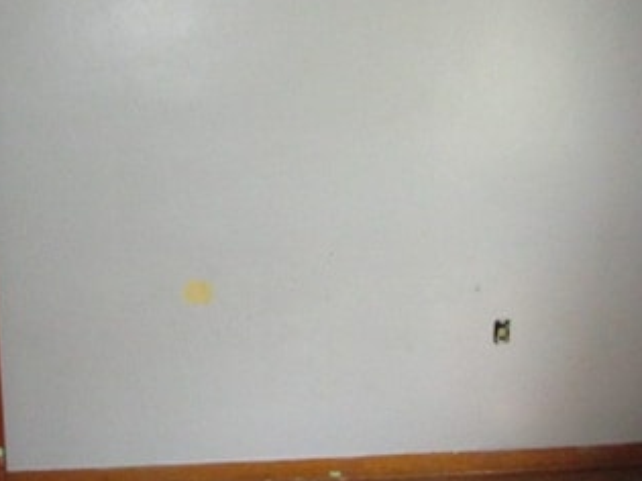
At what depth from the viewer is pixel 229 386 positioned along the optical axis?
8.26 ft

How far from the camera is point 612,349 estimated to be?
2.74 metres

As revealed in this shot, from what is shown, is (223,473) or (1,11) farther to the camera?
(223,473)

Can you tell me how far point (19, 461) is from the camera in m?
2.45

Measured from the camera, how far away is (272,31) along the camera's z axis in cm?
231

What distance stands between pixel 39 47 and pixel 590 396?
1.99 metres

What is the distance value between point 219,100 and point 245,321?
0.65 meters

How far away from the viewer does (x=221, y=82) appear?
2.32m

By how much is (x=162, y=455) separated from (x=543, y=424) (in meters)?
1.22

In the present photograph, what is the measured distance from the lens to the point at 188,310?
2443 mm

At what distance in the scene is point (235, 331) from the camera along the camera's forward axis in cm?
248

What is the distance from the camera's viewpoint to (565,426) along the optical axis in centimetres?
276

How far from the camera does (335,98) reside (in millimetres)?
2385

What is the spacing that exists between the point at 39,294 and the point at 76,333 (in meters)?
0.16

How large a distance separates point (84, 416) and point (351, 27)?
54.2 inches

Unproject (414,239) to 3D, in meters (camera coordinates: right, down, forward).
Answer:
(0.28, 0.00, 2.52)

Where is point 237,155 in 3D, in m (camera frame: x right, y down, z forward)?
(-0.24, -0.24, 2.37)

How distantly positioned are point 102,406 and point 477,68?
1.48m

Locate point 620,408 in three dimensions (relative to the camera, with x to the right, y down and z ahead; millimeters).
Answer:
(963, 544, 2790)
